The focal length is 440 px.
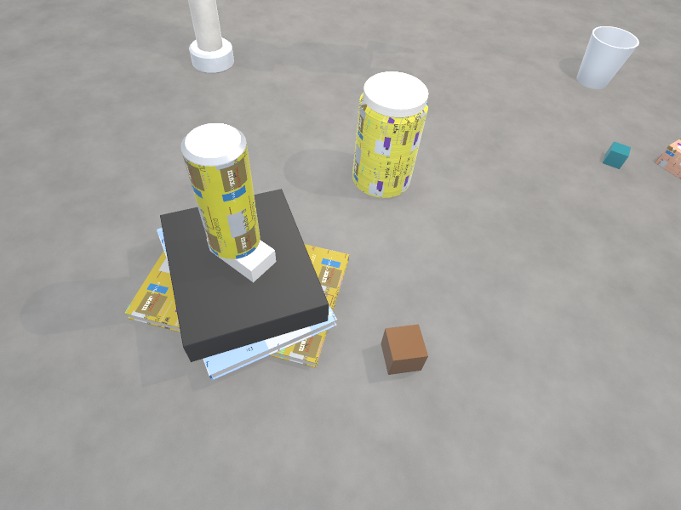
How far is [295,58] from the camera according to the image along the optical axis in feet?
2.821

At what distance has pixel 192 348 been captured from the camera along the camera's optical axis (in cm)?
43.1

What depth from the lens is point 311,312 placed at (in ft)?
1.505

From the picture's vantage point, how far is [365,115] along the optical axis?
548mm

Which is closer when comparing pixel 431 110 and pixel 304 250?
pixel 304 250

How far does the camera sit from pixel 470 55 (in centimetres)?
90.1

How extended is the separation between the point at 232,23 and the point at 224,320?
74.4 cm

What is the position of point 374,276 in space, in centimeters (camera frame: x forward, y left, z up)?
(55.9, -4.2, -2.7)

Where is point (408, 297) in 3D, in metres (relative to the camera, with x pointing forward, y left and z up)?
(0.543, -0.083, -0.052)

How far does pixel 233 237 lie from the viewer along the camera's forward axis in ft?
1.399

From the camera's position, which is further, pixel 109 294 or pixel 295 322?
pixel 109 294

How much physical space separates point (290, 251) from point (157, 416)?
0.215 m

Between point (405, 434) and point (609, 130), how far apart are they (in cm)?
65.4

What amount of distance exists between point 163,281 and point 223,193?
0.652 feet

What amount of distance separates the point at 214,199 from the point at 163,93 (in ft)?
1.603

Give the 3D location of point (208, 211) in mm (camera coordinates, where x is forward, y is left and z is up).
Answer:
(398, 118, 39)

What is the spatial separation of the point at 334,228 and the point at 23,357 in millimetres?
383

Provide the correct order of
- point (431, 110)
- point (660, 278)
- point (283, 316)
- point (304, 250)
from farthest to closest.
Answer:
1. point (431, 110)
2. point (660, 278)
3. point (304, 250)
4. point (283, 316)

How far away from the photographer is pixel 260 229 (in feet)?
1.685

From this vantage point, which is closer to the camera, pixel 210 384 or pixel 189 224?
pixel 210 384

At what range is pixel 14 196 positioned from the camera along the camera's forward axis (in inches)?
23.91

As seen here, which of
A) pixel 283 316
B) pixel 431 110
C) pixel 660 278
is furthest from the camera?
pixel 431 110

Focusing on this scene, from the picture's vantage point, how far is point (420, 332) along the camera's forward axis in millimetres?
473
